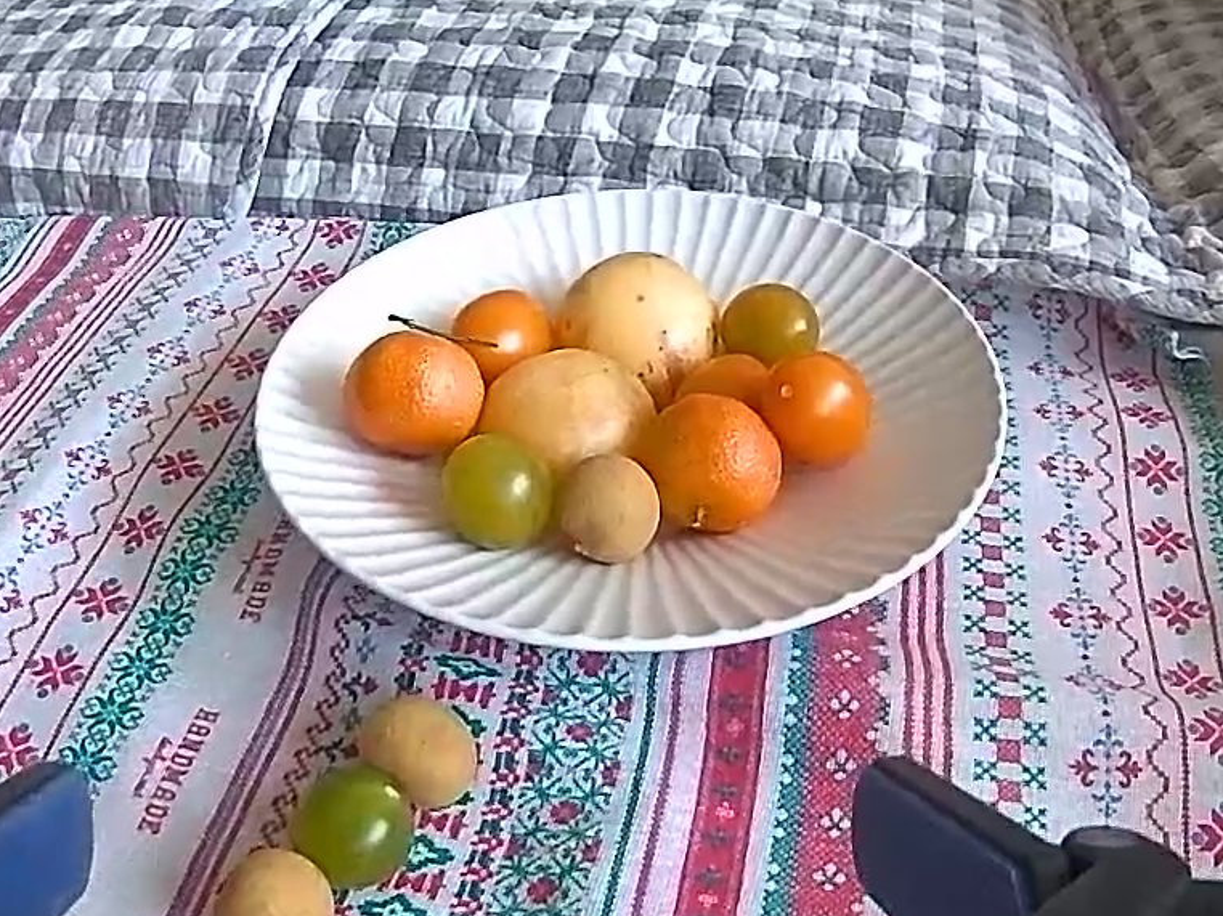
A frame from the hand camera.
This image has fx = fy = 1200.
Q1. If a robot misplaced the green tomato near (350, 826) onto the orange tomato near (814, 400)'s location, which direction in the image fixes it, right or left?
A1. Left

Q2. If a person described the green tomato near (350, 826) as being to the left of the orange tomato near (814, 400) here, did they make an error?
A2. No

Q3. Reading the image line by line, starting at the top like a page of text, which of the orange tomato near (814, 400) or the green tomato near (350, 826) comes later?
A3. The green tomato

